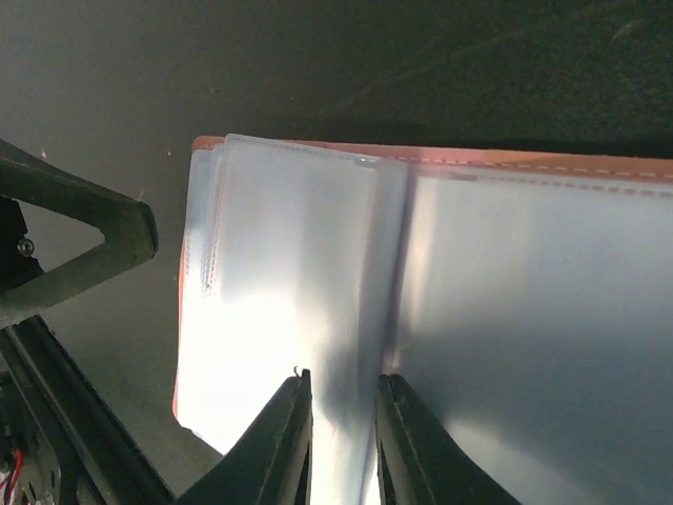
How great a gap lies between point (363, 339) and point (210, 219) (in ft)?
0.192

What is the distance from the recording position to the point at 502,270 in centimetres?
7.5

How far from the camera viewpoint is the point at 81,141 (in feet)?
0.720

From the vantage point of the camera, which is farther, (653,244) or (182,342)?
(182,342)

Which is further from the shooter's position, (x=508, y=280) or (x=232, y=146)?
(x=232, y=146)

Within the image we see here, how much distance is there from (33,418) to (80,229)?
0.459 feet

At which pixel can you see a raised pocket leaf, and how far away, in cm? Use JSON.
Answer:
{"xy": [347, 294], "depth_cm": 9.2}

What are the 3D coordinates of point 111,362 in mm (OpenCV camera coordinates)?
(-112, 55, 208)

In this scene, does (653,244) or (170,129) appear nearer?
(653,244)

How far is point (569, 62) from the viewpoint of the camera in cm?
7.3

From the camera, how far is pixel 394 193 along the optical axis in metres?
0.086

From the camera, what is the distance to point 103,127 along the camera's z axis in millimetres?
201

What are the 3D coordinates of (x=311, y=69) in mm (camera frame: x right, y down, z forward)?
(-6, -50, 112)

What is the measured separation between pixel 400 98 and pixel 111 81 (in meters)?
0.161

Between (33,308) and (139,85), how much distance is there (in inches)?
4.01

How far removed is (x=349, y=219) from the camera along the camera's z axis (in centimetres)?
9.0

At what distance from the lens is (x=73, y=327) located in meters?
0.242

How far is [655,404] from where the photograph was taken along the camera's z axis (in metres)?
0.064
